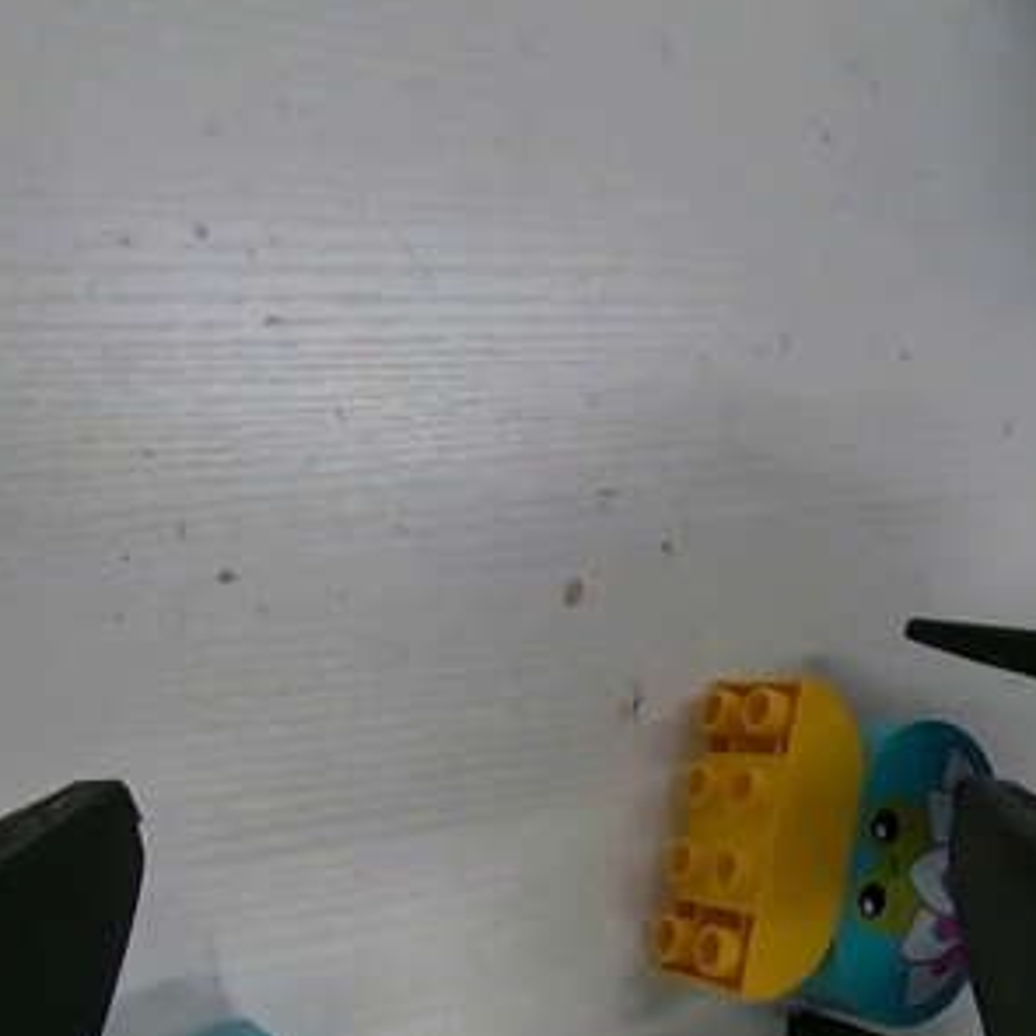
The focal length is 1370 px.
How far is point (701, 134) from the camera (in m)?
0.301
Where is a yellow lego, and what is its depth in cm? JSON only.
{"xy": [775, 782], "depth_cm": 26.9}
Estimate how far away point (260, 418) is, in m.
0.252
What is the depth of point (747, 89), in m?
0.307
